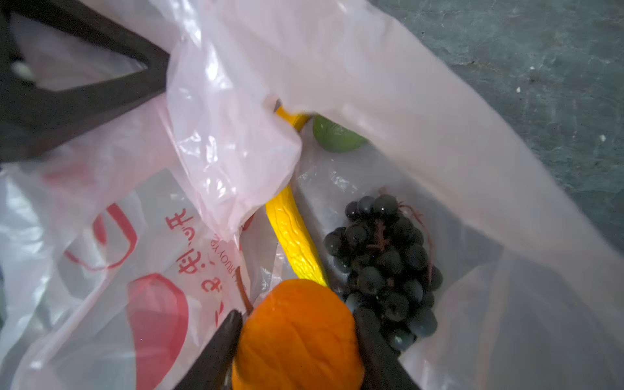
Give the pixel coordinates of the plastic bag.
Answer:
(405, 85)

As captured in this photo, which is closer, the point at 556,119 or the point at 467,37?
the point at 556,119

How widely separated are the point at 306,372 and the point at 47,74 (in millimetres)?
128

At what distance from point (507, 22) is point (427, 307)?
27.4 cm

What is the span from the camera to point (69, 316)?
9.4 centimetres

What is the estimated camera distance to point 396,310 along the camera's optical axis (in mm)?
139

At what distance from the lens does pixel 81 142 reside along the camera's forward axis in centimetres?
8.5

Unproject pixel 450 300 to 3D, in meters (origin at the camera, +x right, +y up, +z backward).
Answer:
(0.129, -0.085, -0.185)

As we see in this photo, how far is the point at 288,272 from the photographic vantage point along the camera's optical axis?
21.3cm

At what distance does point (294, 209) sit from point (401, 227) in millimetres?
89

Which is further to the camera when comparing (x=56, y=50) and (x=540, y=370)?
(x=540, y=370)

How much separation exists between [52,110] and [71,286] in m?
0.07

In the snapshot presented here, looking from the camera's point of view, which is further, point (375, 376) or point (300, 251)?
point (300, 251)

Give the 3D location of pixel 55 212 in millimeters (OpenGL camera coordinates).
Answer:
(-90, -6, -81)

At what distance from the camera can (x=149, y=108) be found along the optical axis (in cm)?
9.8

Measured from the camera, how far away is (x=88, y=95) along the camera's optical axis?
0.08 meters

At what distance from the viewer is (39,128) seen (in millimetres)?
66

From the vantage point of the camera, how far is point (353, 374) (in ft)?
0.23
